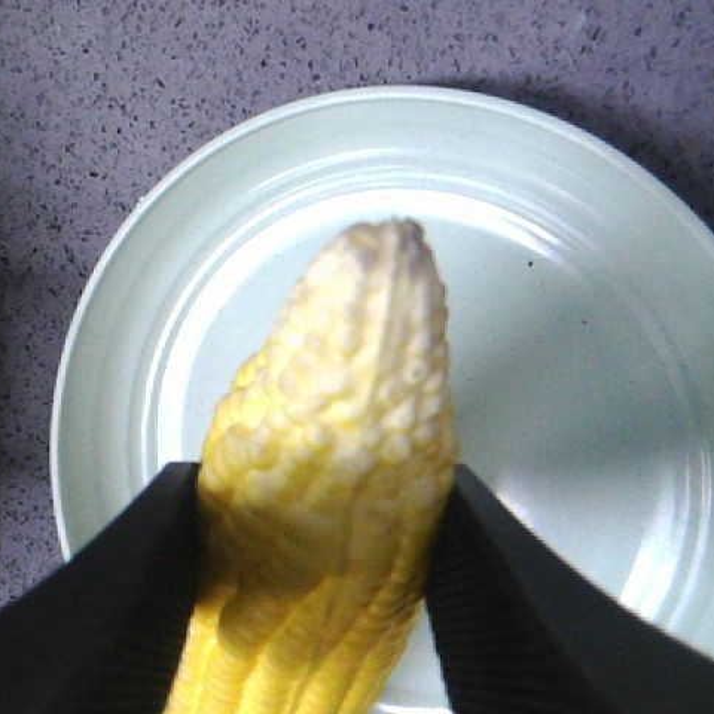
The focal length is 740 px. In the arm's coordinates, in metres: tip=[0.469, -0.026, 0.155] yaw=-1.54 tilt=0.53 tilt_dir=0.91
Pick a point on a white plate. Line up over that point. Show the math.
White plate: pixel (622, 375)
Going straight down, the gripper lands at: (321, 519)
Gap right in the picture ≈ 0.043 m
Gap up in the picture ≈ 0.020 m
Picture right, in the arm's axes = (cos(yaw), sin(yaw)) = (cos(-1.54), sin(-1.54)) = (0.031, -1.000)
Picture up, in the arm's axes = (-sin(yaw), cos(yaw)) = (1.000, 0.031)
Move = gap right * picture right + gap up * picture up = 0.043 * (0.031, -1.000) + 0.020 * (1.000, 0.031) = (0.021, -0.042) m
Goal = tip + move = (0.469, -0.026) + (0.021, -0.042) = (0.490, -0.068) m
Distance to move = sqrt(0.021^2 + (-0.042)^2) = 0.047 m
Lined up to begin with (within 0.02 m)? 0.047 >= 0.02, so no
